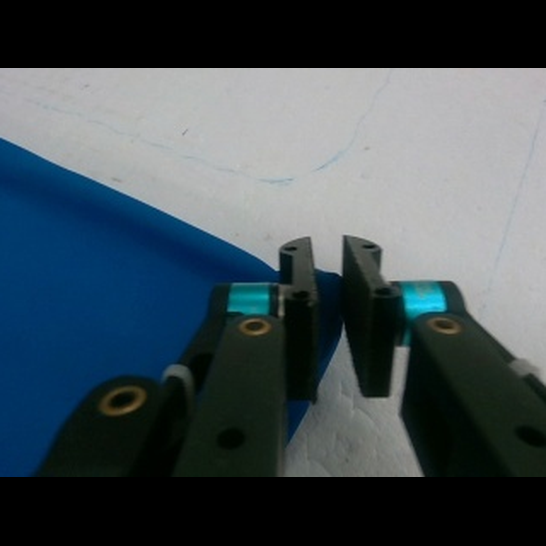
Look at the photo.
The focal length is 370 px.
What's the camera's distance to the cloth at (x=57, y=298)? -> Its depth is about 14.1 centimetres.
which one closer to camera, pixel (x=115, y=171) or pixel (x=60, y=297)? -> The closer one is pixel (x=60, y=297).
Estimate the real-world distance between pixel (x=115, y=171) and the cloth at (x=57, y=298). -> About 6.6 centimetres apart.
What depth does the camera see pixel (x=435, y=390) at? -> Its depth is about 6.0 centimetres.
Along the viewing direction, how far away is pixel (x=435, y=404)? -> Its depth is about 6.1 centimetres.
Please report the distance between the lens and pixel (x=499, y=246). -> Around 13.1 centimetres.
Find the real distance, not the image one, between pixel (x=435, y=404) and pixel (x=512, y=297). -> About 8.3 centimetres, straight-line.
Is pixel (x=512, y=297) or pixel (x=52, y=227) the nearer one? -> Pixel (x=512, y=297) is closer to the camera.
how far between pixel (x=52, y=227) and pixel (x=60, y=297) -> I'd say 3.5 centimetres.
